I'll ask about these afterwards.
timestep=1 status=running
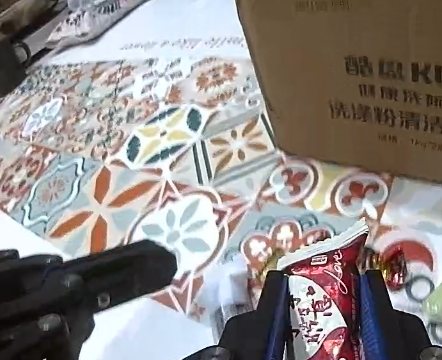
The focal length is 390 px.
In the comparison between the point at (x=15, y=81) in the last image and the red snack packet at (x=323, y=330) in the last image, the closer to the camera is the red snack packet at (x=323, y=330) in the last image.
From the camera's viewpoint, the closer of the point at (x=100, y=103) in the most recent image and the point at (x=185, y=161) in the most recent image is the point at (x=185, y=161) in the most recent image.
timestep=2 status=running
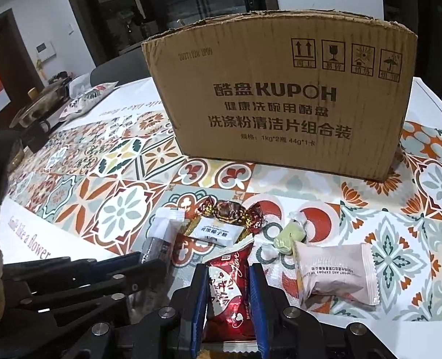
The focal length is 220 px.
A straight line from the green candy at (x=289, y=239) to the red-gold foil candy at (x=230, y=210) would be 5.6 centimetres long.
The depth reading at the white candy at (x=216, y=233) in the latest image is 17.8 centimetres.
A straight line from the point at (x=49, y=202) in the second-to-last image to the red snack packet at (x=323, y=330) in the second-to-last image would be 34.7 centimetres long.
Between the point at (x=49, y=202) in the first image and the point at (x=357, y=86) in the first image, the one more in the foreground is the point at (x=357, y=86) in the first image.
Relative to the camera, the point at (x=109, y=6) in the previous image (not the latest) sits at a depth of 75.0 centimetres.
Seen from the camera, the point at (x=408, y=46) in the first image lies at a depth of 17.3 centimetres.
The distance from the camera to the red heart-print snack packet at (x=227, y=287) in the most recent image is 10.2 centimetres.
